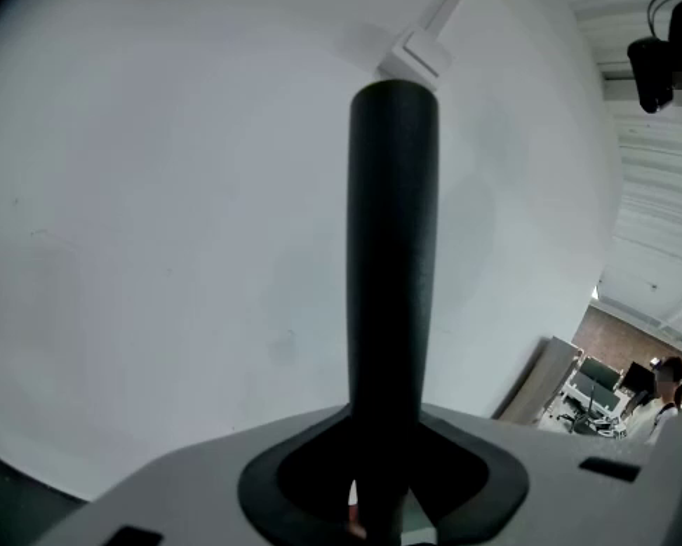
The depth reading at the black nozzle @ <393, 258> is 2.4 in.
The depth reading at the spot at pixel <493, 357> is 21.5 in.
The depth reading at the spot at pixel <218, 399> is 11.8 in.
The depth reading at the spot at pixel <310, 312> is 12.4 in.
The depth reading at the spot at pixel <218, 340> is 11.1 in.
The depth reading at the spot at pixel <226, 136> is 8.9 in.
